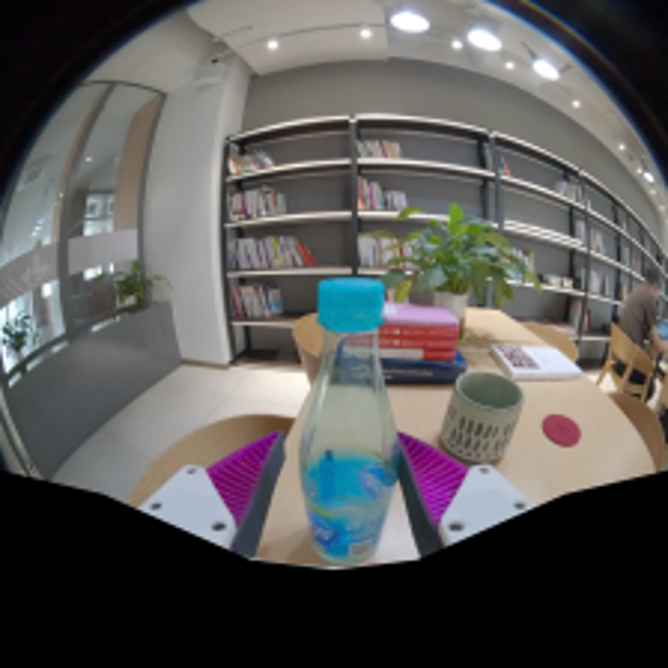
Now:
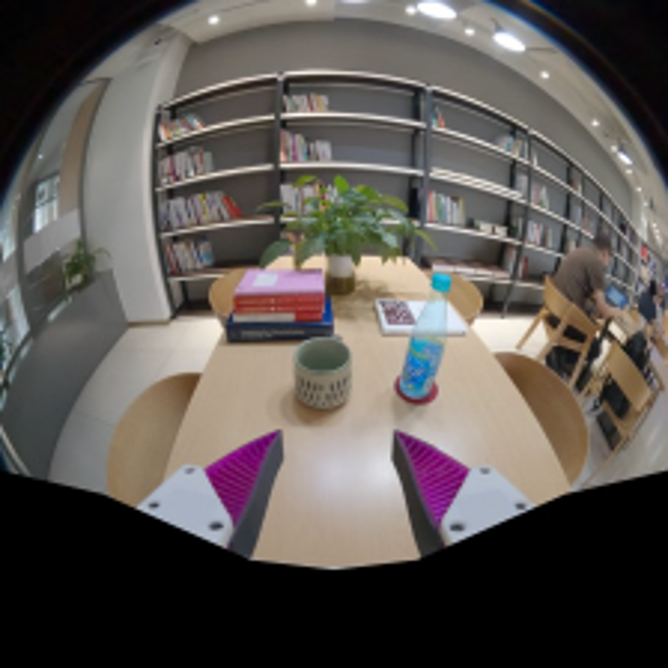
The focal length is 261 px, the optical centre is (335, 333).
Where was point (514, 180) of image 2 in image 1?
[573, 228]
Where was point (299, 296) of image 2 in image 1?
[431, 329]
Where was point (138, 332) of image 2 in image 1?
[192, 371]
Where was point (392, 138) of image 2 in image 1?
[462, 189]
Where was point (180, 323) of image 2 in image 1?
[240, 370]
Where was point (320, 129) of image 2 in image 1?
[393, 179]
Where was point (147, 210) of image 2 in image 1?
[215, 245]
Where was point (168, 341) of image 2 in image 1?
[224, 386]
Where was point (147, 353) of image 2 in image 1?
[200, 393]
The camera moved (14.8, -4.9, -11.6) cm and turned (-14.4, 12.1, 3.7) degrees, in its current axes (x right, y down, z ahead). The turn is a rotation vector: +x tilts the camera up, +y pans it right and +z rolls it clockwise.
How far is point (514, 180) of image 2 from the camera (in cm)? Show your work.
In image 1: (573, 228)
Lens distortion: too large to triangulate
Depth ≈ 168.9 cm
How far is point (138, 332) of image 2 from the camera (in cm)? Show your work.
In image 1: (192, 371)
Lens distortion: too large to triangulate
Depth ≈ 196.8 cm
